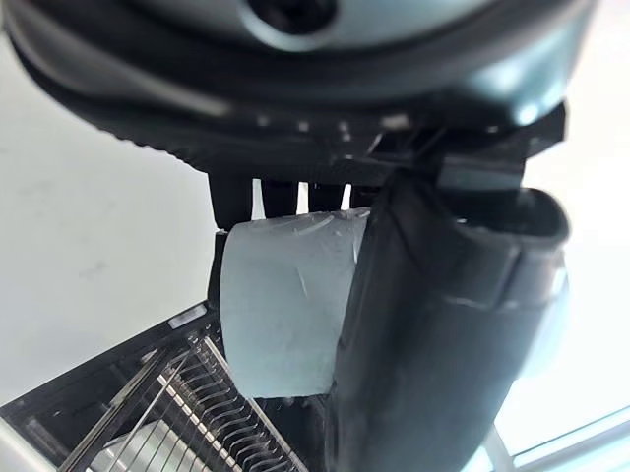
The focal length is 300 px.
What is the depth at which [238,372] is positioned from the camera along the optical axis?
0.322 feet

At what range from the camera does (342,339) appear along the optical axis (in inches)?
3.24

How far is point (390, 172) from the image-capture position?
7.4 centimetres

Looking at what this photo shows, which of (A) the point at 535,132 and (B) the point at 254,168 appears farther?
(B) the point at 254,168

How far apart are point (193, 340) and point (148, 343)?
0.07m

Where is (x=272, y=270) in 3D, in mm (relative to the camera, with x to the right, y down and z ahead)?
(-19, 7, 96)

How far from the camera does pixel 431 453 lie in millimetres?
64

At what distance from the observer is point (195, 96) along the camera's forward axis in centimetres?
4.8

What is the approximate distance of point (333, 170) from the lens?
9.8 centimetres

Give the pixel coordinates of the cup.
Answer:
(280, 304)

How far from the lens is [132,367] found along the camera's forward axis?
0.48 m

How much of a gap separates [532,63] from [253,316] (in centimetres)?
8.9

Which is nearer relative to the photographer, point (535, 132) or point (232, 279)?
point (535, 132)

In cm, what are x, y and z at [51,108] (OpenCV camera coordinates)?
(-36.8, -18.6, 38.7)

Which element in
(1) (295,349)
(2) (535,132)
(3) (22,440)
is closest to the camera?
(2) (535,132)

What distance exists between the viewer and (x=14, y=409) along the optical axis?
491 mm

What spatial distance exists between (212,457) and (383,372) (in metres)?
0.64

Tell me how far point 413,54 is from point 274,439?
0.64m
